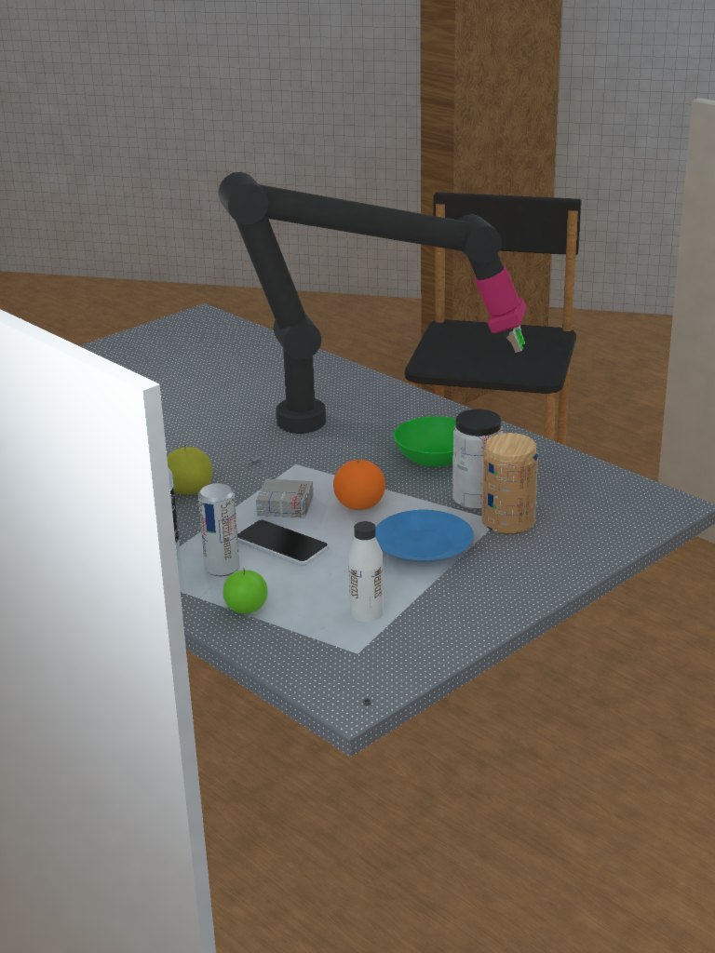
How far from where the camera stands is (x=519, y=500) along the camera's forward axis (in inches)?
84.44

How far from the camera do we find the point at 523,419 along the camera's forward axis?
4.632 m

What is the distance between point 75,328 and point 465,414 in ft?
11.425

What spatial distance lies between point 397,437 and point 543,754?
1049 mm

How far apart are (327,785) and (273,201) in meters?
1.346

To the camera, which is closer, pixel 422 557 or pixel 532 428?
pixel 422 557

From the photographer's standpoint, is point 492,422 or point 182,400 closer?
point 492,422

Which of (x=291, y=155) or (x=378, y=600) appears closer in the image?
(x=378, y=600)

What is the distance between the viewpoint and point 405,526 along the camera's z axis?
219.2 centimetres

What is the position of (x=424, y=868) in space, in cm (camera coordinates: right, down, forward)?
(13.6, 79.1, 281.7)

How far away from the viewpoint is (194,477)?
227.5 centimetres

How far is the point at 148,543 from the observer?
4.625 ft

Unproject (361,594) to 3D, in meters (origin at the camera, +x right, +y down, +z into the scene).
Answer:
(0.006, 0.165, 1.954)

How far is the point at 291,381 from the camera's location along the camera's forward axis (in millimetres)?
2482

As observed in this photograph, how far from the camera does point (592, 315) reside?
213.93 inches

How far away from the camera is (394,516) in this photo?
2.199 meters

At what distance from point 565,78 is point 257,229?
3098 millimetres
